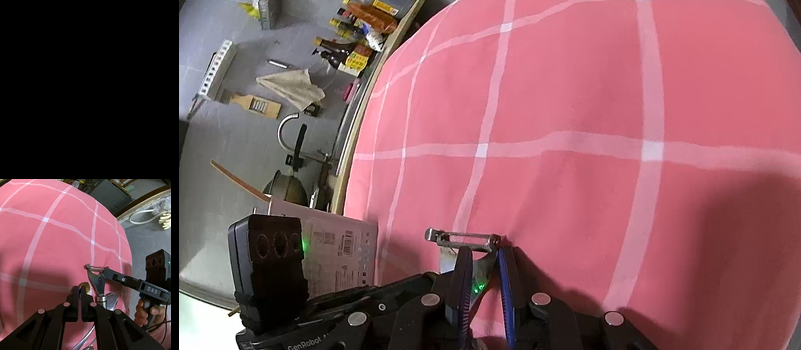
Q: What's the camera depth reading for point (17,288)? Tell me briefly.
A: 0.072m.
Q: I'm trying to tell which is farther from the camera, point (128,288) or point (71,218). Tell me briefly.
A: The farther one is point (128,288).
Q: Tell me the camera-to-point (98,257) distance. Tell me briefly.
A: Around 0.173m.
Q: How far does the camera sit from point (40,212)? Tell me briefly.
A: That's 0.106m.
